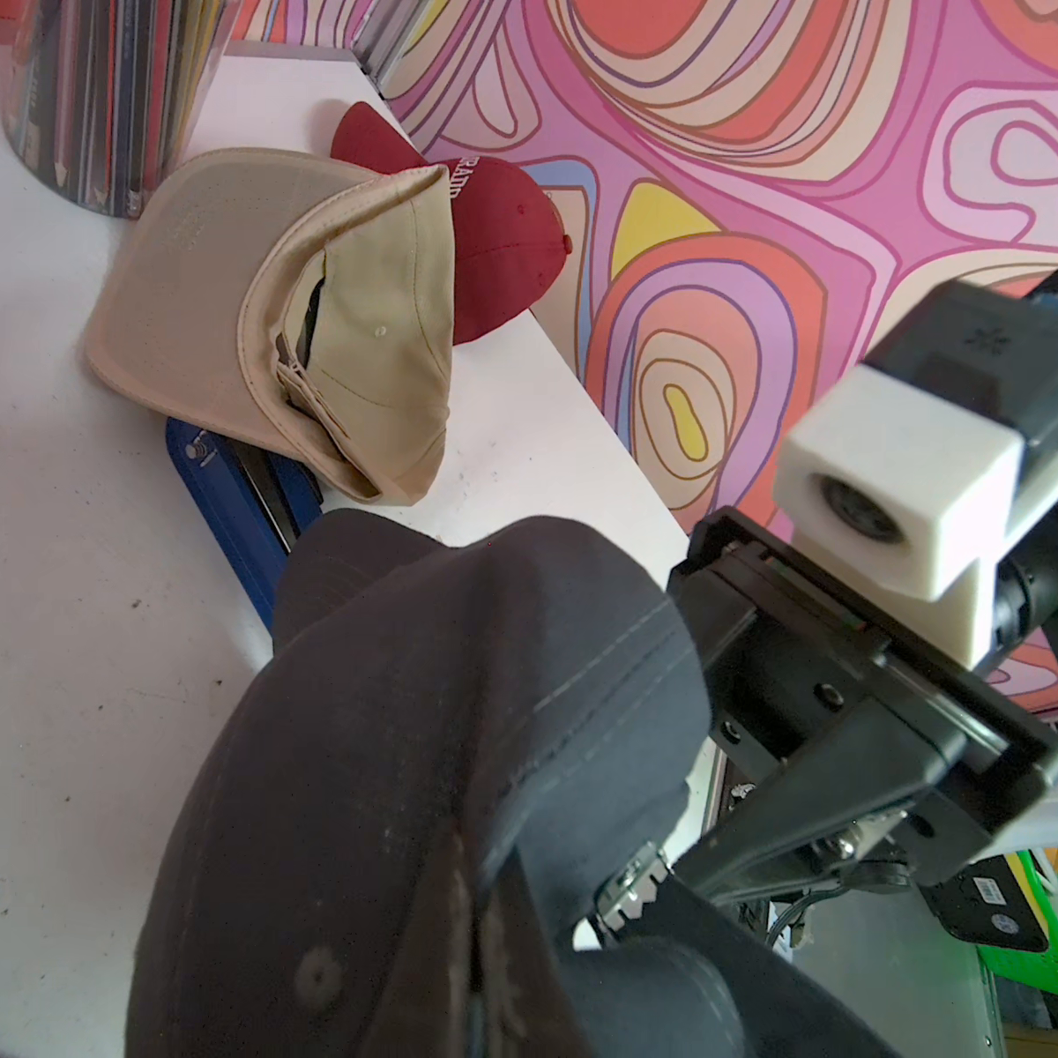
**Question:** Edge to edge, how wide is the beige cap?
**Answer:** 0.219 m

**Question:** In this picture, how far from the camera is the beige cap?
**Answer:** 0.334 m

